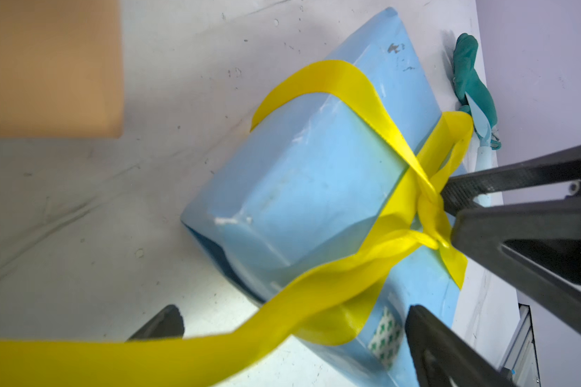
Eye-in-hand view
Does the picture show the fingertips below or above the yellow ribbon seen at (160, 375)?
Above.

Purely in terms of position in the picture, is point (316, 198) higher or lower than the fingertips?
Higher.

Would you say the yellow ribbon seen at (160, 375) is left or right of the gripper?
Left.

